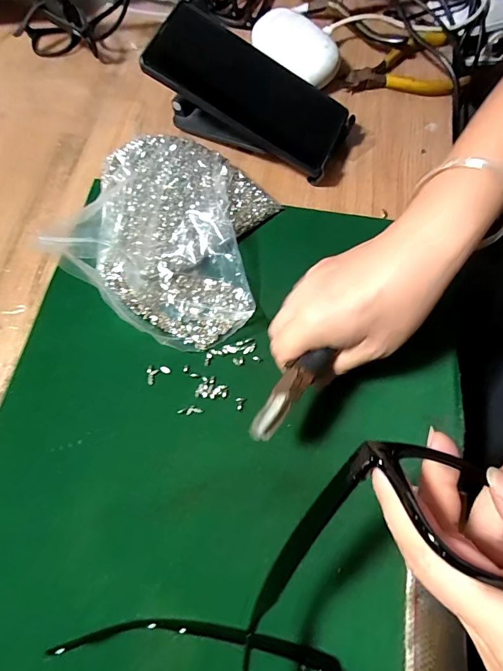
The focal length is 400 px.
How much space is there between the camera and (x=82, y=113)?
0.383 meters

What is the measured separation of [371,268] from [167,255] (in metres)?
0.159

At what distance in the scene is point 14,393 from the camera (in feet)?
0.943

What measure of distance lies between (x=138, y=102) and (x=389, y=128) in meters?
0.242

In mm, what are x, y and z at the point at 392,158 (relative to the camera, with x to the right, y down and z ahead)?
(125, -156, 344)

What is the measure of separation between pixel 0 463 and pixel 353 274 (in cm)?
26.4

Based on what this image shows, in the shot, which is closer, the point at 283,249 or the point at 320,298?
the point at 320,298

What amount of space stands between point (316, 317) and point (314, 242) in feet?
0.401

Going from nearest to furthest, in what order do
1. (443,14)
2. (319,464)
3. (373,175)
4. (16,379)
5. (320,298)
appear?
1. (320,298)
2. (319,464)
3. (16,379)
4. (373,175)
5. (443,14)

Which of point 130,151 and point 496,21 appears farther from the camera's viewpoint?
point 496,21

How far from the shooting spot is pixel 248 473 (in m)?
0.263

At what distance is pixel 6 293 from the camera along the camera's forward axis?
1.040 feet

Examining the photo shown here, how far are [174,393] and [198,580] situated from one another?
11.4 centimetres

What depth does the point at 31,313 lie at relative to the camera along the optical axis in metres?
0.311

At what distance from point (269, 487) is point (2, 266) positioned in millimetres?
274

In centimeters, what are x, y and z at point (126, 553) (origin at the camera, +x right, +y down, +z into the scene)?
(-7.6, 13.3, 24.8)

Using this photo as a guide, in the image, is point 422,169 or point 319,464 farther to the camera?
point 422,169

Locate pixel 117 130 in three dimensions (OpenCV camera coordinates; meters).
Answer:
(-0.127, -0.195, 0.373)

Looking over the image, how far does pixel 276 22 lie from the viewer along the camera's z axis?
369mm

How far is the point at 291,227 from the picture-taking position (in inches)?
12.76

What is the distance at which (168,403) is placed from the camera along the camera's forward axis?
28.0 cm

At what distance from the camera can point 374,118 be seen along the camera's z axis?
0.363 meters

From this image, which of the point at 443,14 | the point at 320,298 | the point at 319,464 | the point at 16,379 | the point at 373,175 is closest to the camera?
the point at 320,298
